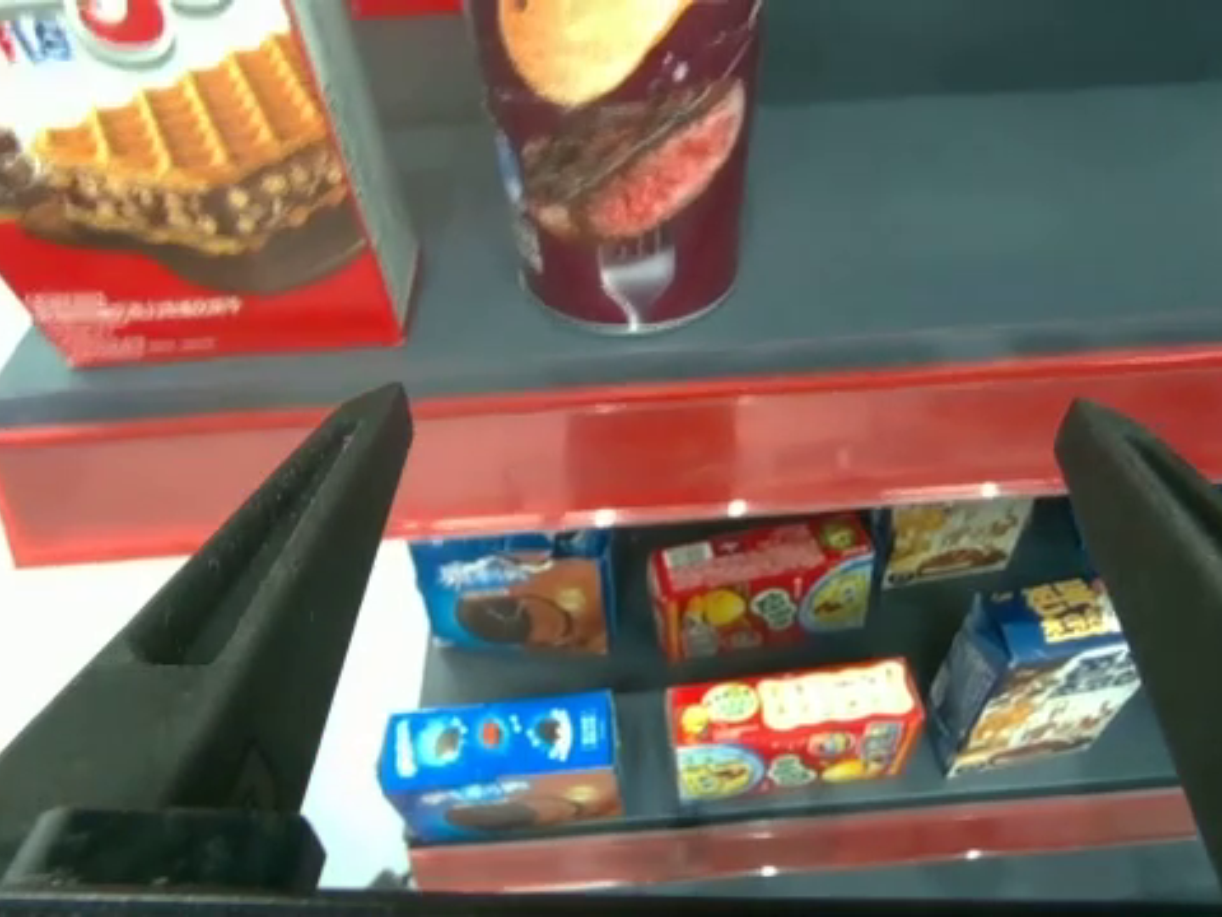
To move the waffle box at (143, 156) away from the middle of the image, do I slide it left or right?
left
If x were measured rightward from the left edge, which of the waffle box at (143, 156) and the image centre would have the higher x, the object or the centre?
the centre
